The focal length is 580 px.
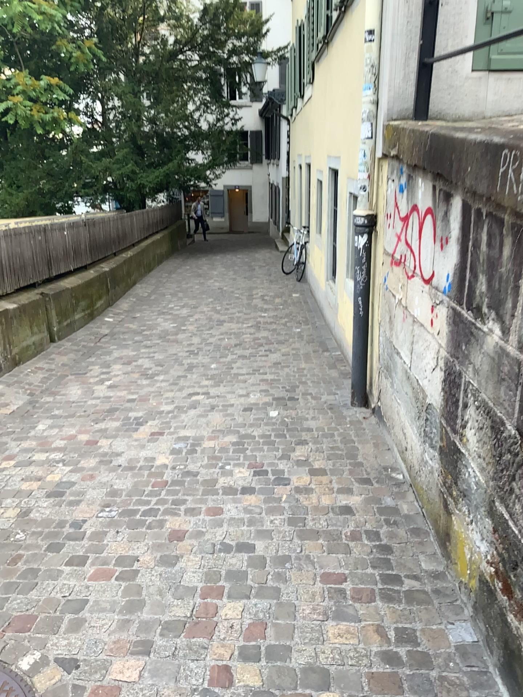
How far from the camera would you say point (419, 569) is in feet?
7.77

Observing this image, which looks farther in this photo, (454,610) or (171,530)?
(171,530)

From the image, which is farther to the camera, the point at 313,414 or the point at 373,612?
the point at 313,414

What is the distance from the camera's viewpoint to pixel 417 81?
3.40 meters

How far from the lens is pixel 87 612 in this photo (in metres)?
2.19

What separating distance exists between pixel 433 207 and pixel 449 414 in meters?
0.90

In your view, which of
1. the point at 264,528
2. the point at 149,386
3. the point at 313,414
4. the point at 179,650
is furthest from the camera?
the point at 149,386

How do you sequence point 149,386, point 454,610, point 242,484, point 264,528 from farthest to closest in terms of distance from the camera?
point 149,386 → point 242,484 → point 264,528 → point 454,610

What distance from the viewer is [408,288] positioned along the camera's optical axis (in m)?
3.17

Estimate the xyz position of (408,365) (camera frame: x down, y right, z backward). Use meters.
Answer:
(0.13, 0.80, -3.14)

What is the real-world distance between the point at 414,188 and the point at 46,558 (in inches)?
99.0

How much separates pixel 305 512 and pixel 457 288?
1.32 metres

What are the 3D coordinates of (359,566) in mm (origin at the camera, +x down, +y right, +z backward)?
(940, 413, -2418)

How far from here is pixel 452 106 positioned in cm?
342

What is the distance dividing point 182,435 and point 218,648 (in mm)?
1942

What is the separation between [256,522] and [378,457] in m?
0.97

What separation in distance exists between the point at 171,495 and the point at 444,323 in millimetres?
1641

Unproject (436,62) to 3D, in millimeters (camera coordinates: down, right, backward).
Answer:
(-1622, 1022, -3381)

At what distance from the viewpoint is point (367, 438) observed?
145 inches

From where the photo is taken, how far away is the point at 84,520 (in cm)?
283

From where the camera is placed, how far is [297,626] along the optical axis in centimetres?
207

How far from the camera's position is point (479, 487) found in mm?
1903

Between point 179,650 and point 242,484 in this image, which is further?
point 242,484
